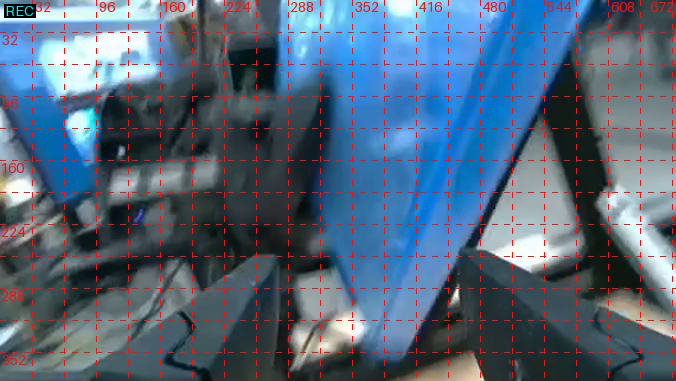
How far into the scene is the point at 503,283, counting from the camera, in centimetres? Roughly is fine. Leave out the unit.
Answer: 9
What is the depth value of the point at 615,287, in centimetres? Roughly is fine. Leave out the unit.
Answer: 48
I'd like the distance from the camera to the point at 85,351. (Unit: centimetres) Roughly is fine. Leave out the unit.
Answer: 325
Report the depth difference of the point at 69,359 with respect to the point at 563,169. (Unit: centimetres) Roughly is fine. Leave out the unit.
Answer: 276
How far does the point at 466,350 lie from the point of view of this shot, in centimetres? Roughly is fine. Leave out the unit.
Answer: 49
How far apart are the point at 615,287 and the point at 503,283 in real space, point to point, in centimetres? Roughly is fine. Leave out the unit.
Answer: 47
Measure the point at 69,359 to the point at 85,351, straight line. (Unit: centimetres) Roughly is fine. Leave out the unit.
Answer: 11
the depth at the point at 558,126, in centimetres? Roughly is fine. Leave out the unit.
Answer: 45
